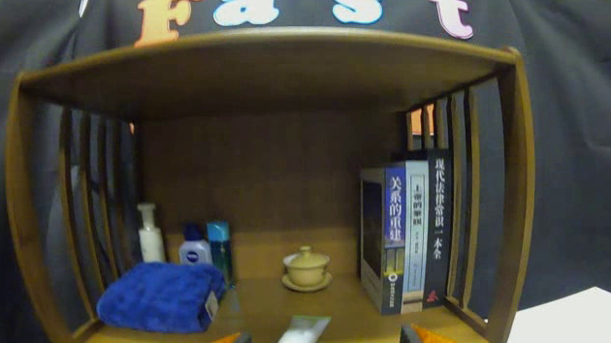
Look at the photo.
Seen from the camera, the white tube near column 298, row 341 lies at a depth of 12.4 in.
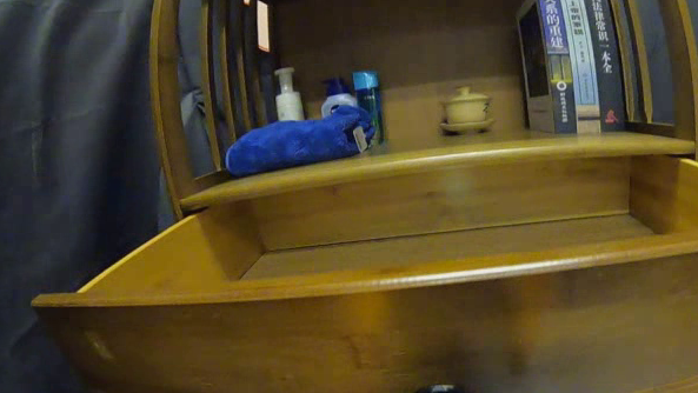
Seen from the camera, the surface at column 467, row 158 lies at a depth of 13.0 in.
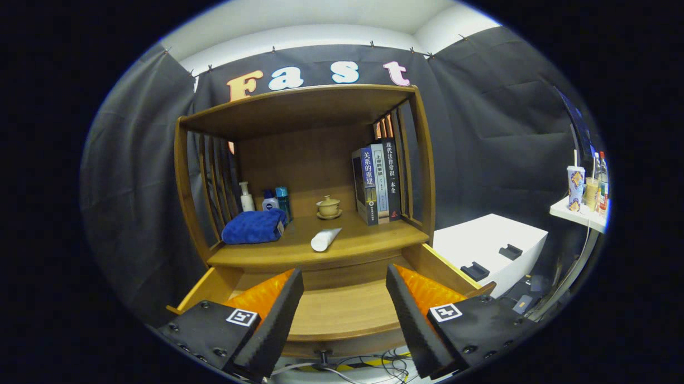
Seen from the camera, the folded blue towel near column 254, row 226 lies at a depth of 17.8 in.
